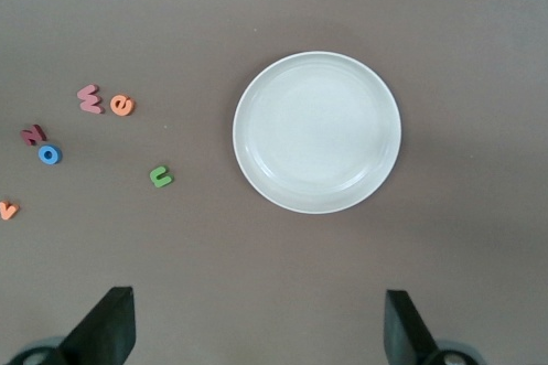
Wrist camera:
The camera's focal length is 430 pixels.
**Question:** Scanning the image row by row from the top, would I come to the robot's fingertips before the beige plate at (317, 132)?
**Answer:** no

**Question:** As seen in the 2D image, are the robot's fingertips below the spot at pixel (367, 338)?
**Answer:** no

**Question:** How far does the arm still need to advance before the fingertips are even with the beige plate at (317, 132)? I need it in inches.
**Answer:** approximately 14.4 inches

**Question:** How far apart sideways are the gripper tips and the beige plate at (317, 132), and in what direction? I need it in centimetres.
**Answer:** right 4.5 centimetres

